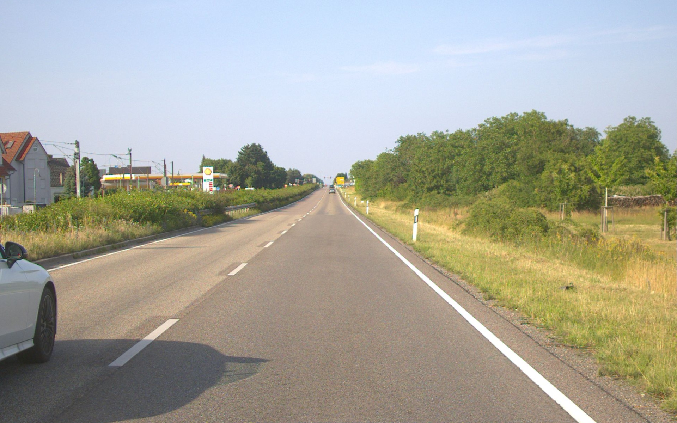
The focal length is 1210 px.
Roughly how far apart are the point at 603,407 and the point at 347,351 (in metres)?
3.58

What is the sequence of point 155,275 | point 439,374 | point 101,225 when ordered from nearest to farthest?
point 439,374
point 155,275
point 101,225

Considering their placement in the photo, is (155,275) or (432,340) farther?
(155,275)

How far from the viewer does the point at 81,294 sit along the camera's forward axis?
18277 millimetres

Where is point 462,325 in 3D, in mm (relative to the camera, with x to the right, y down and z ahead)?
(1493, 1387, 14316)

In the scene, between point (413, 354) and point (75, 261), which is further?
point (75, 261)

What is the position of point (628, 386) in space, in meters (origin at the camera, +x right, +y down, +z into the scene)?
(2.44, 1.49, 10.09)

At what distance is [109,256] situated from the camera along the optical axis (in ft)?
92.9

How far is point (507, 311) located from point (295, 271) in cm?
803

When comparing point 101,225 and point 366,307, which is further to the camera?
point 101,225

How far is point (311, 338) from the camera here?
13.0 meters

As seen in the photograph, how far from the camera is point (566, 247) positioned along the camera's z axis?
1473 inches

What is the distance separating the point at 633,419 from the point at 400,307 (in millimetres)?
8222

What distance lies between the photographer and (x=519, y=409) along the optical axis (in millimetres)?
8731

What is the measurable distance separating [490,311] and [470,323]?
176 cm

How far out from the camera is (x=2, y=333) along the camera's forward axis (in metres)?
8.99

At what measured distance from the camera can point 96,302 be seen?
17.0 meters

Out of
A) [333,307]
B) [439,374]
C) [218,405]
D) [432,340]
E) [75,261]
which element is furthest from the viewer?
[75,261]

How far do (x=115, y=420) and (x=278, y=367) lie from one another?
270 cm

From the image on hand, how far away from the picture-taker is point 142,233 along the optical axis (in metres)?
36.6

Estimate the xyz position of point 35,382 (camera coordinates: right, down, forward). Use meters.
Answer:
(-2.43, 1.41, 9.75)

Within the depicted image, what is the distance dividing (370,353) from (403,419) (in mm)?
3302

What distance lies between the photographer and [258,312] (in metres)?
15.7
